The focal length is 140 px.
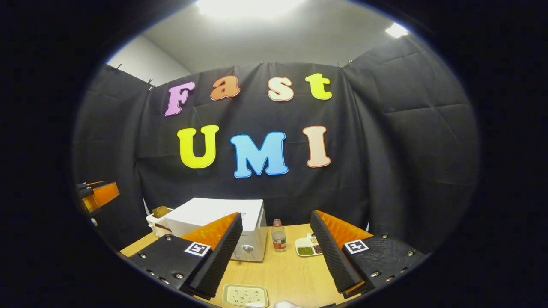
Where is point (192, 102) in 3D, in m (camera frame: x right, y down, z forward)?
(-0.622, -0.471, 0.826)

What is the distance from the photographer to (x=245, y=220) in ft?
1.454

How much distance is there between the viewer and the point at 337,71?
0.883 m

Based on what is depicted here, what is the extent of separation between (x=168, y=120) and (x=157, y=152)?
0.299 metres

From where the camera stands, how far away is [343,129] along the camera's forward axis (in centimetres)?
85.0

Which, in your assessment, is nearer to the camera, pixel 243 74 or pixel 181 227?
pixel 181 227

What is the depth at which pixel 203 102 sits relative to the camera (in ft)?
2.730

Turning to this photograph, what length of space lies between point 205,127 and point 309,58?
1840 mm

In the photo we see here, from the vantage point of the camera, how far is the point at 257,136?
85.1 cm

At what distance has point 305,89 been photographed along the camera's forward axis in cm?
86.8

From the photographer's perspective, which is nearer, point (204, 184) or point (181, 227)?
point (181, 227)

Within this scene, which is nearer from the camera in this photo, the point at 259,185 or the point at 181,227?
the point at 181,227

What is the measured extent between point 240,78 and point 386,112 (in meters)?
1.034

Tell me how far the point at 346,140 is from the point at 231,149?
0.774 metres

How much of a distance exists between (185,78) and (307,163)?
128.9 cm

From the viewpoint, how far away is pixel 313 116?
2.822 ft

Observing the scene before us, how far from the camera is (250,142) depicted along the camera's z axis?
84.9 centimetres

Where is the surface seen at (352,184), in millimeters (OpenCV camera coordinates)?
(538, 211, 821)

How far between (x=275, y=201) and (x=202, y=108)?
894mm

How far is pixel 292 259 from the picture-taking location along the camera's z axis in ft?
1.402

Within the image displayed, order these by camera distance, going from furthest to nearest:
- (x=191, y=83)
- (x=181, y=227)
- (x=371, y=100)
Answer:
(x=191, y=83)
(x=371, y=100)
(x=181, y=227)

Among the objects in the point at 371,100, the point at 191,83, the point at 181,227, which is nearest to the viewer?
the point at 181,227

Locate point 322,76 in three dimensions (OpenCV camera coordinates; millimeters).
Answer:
(384, -740, 877)
